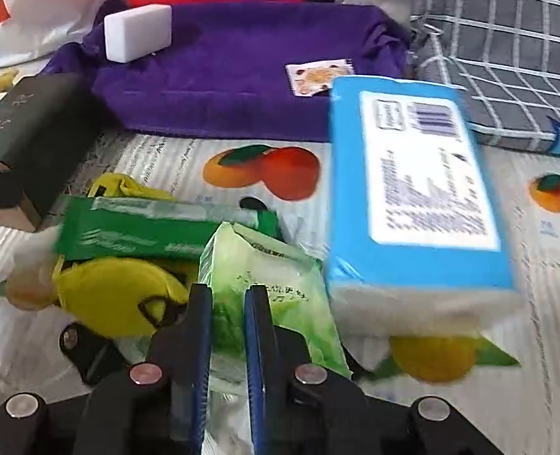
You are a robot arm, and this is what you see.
(1) dist pixel (262,443) to the white sponge near (138,30) in centimeters? Answer in JSON.
Solution: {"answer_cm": 39.8}
(2) Please determine how far apart pixel (23,63) and the blue tissue pack near (411,189) are. Give it in centimeters. Answer in JSON.
Solution: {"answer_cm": 52.3}
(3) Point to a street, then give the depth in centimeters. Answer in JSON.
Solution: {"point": null, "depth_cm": null}
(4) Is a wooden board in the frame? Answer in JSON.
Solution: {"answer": false}
